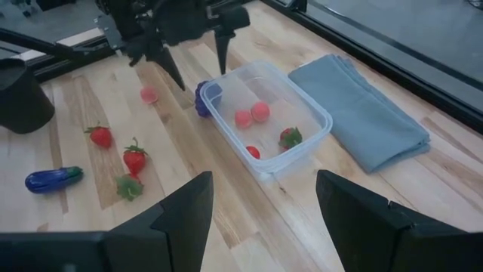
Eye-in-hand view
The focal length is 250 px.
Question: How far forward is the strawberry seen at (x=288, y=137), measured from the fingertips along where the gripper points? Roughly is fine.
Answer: Something like 10 in.

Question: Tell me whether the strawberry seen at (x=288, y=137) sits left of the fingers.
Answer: No.

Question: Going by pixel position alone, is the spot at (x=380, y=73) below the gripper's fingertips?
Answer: No.

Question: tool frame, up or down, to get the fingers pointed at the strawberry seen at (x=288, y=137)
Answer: Move down.

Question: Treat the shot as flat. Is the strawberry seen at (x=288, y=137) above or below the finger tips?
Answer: In the shot, the strawberry seen at (x=288, y=137) is above the finger tips.

